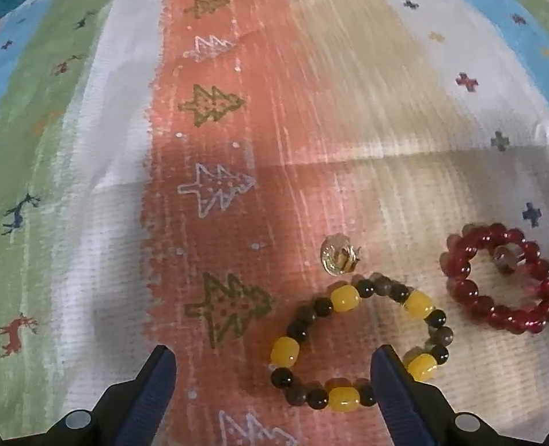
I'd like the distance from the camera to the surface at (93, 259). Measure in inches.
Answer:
Somewhere near 7.0 inches.
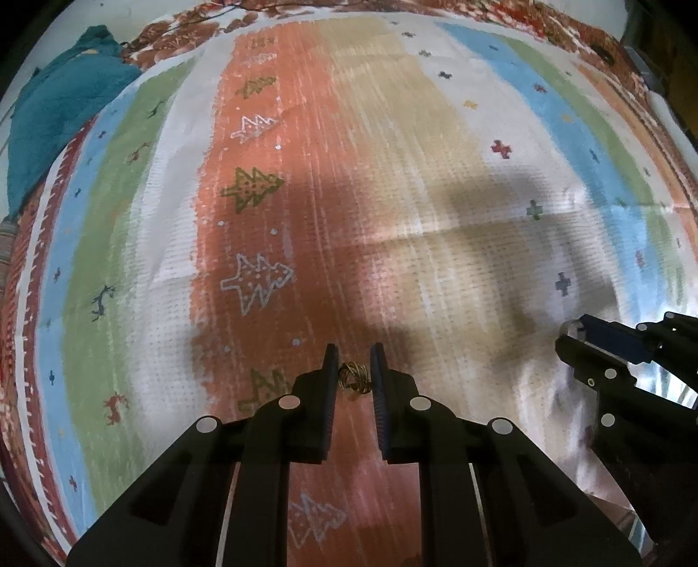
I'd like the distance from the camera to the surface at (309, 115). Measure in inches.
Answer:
Somewhere near 7.1 inches.
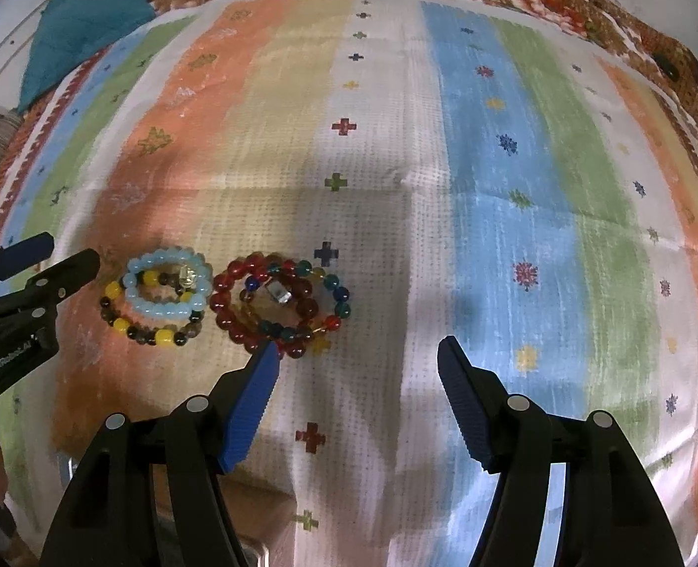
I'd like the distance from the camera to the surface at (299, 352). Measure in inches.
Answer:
Somewhere near 7.0 inches.
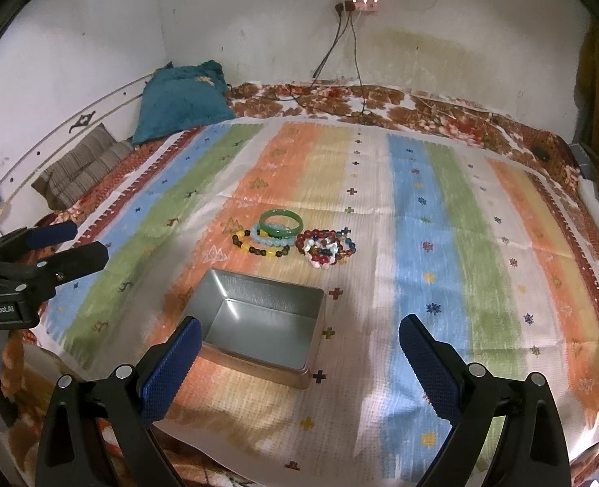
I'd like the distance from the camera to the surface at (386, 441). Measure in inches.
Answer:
Somewhere near 7.0 inches.
